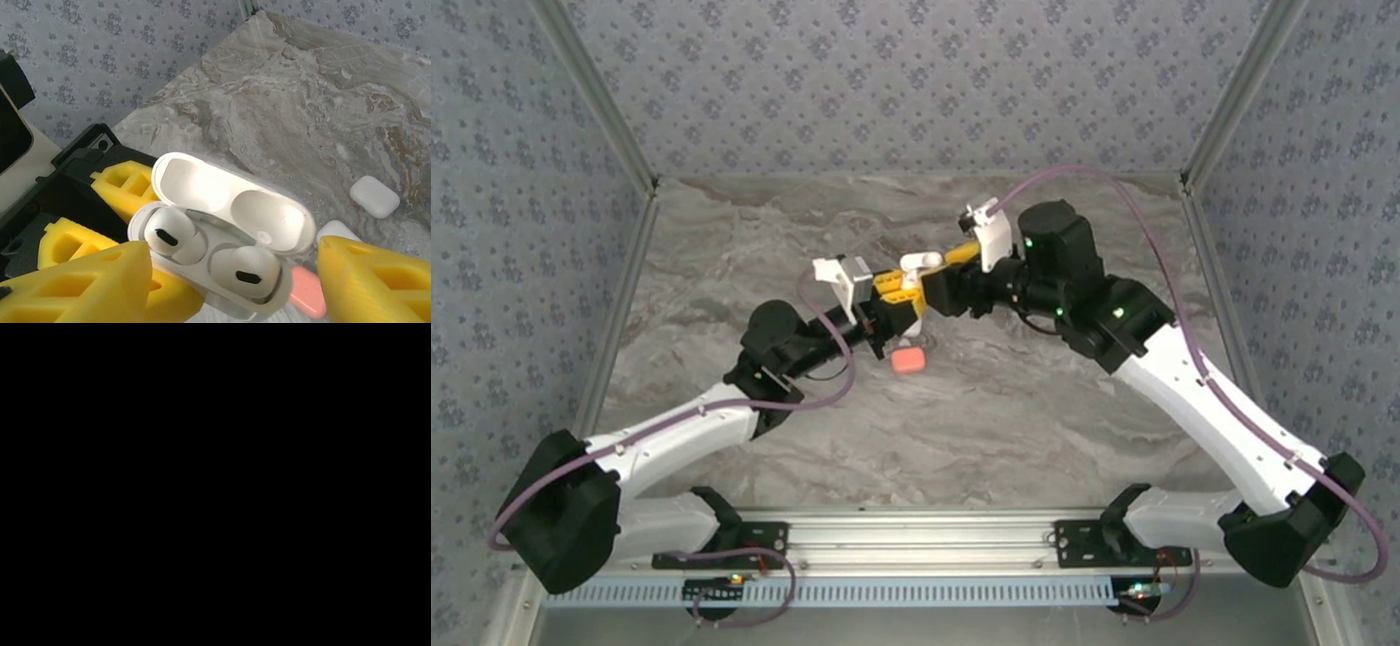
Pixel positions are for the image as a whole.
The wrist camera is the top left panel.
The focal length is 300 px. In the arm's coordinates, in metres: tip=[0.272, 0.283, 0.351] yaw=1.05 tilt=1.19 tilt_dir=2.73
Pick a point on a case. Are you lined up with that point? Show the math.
Case: at (237, 200)
Spot straight below the gripper: (236, 255)
Offset right in the image ≈ 0.003 m
Offset up in the image ≈ 0.015 m
Image right, in the arm's axes = (cos(yaw), sin(yaw)) = (cos(1.05), sin(1.05)) = (0.498, 0.867)
Image up, in the arm's axes = (-sin(yaw), cos(yaw)) = (-0.867, 0.498)
Move = offset right · image right + offset up · image up = 0.003 · (0.498, 0.867) + 0.015 · (-0.867, 0.498) = (-0.012, 0.010) m
New position = tip + move = (0.272, 0.283) + (-0.012, 0.010) = (0.260, 0.293) m
Length of the move = √((-0.012)² + 0.010²) = 0.016 m
Lined up (within 0.02 m)? 0.016 < 0.02, so yes
